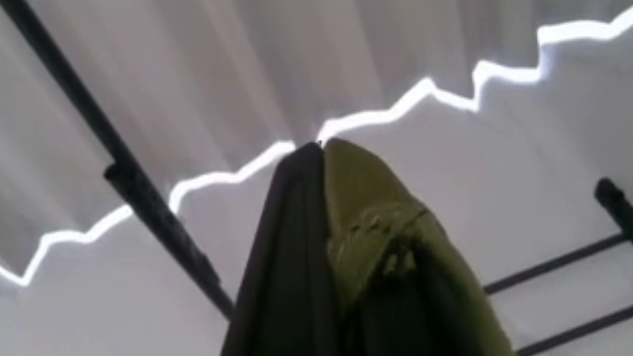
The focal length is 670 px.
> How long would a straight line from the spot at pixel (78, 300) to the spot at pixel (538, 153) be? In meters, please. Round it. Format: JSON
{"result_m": 1.13}
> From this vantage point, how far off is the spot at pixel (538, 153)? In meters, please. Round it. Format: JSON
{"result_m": 1.50}
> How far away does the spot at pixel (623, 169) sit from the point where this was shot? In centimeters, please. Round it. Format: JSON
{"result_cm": 142}
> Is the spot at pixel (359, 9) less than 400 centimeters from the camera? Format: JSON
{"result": true}
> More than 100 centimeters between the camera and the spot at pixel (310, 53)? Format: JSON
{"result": true}
